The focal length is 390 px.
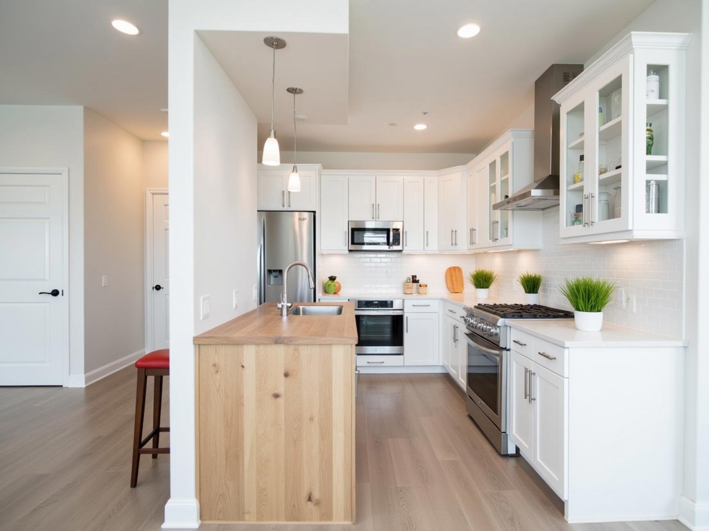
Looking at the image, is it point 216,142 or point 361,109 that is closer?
point 216,142

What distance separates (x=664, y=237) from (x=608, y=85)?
0.87m

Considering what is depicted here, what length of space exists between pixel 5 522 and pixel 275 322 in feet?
5.32

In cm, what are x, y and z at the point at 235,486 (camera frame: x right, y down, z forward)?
(-59, 110, 195)

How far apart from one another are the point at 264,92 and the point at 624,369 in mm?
2729

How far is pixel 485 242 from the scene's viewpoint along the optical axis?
3965mm

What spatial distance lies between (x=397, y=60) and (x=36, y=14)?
2.33 metres

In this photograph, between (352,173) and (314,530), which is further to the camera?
(352,173)

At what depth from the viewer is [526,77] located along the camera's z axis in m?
3.11

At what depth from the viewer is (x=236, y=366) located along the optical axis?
196cm

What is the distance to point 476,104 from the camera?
367cm

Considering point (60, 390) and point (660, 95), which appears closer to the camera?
point (660, 95)

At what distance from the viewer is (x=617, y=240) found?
6.77 feet

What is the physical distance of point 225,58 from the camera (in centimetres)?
225

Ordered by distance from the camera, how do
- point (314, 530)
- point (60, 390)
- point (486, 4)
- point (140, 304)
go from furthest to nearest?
point (140, 304) → point (60, 390) → point (486, 4) → point (314, 530)

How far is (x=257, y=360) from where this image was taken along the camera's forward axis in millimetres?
1959

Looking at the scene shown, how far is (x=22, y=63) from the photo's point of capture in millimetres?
3110

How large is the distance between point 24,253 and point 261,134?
8.91ft

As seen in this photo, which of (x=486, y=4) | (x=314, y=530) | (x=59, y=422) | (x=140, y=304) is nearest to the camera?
(x=314, y=530)

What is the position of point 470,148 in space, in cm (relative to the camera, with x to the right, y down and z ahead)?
(152, -154, 505)

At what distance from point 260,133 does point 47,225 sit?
237cm

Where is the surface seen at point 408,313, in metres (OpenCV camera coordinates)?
(0.63, 0.56, 4.48)

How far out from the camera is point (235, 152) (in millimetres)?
2657
